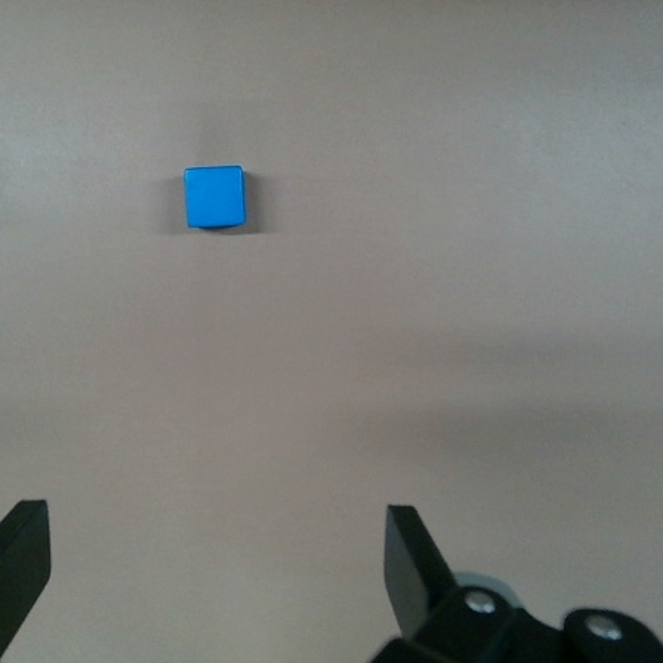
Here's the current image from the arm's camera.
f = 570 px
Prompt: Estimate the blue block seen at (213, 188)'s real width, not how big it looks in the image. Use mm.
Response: 48 mm

